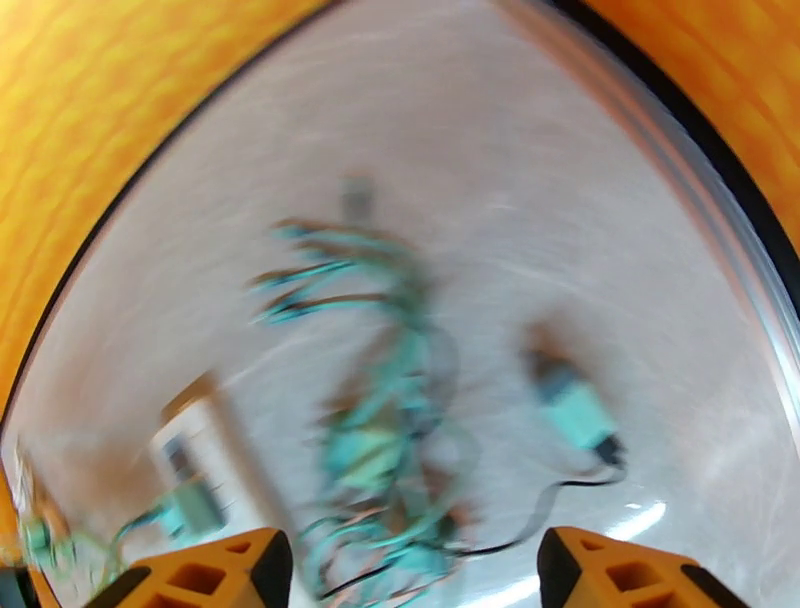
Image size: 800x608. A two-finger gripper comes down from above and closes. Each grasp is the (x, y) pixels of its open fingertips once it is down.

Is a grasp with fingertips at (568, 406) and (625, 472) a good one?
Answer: No

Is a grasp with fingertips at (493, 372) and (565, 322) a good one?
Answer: No

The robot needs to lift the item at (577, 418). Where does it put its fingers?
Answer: [[553, 447], [614, 402]]

